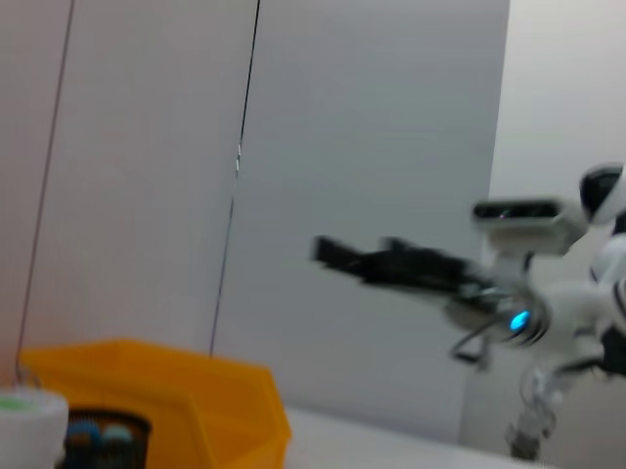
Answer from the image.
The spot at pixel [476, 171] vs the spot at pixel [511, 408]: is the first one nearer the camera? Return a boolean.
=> true
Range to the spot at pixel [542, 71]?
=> about 215.3 centimetres
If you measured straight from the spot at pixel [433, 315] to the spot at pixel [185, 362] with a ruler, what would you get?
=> about 40.1 centimetres
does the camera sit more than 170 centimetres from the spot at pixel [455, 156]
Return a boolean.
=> false
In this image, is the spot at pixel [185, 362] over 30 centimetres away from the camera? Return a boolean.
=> true
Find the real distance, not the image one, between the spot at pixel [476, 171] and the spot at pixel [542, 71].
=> about 149.5 centimetres
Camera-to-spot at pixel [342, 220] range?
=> about 91.6 centimetres
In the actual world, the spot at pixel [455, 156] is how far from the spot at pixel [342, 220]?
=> about 19.1 centimetres
